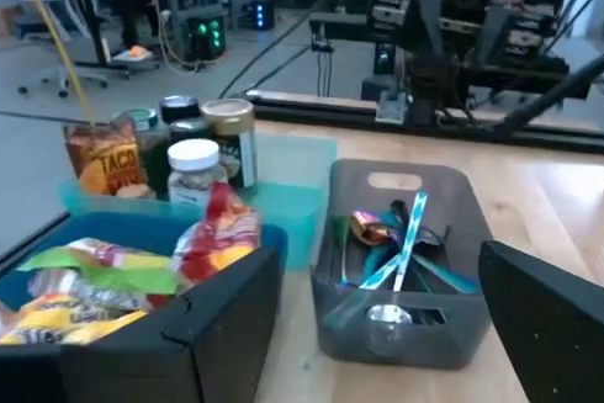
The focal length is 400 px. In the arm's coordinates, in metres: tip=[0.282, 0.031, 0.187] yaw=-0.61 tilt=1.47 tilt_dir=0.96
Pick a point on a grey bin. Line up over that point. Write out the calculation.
Grey bin: at (401, 272)
Spot straight below the gripper: below the picture
Error right in the picture ≈ 0.051 m
Error up in the picture ≈ 0.196 m
Picture right, in the arm's axes = (cos(yaw), sin(yaw)) = (cos(-0.61), sin(-0.61)) = (0.820, -0.573)
Picture up, in the arm's axes = (-sin(yaw), cos(yaw)) = (0.573, 0.820)
Move = error right · picture right + error up · picture up = 0.051 · (0.820, -0.573) + 0.196 · (0.573, 0.820) = (0.154, 0.131) m
Goal = tip + move = (0.282, 0.031) + (0.154, 0.131) = (0.436, 0.162) m
Distance to move = √(0.154² + 0.131²) = 0.202 m
Lined up before moving (within 0.02 m)? 0.202 ≥ 0.02, so no
